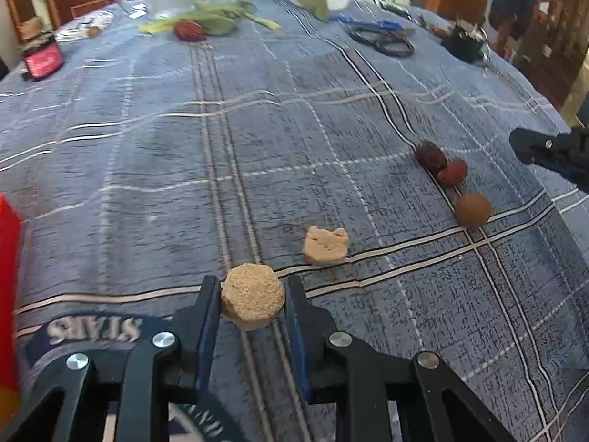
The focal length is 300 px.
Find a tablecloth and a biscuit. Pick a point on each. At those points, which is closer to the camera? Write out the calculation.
Tablecloth: at (255, 133), depth ≈ 20.9 cm
Biscuit: at (252, 301), depth ≈ 10.8 cm
Compare the depths: 10.8 < 20.9
Closer: biscuit
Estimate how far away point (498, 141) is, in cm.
21.3
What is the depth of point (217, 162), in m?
0.191
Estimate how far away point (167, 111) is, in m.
0.227
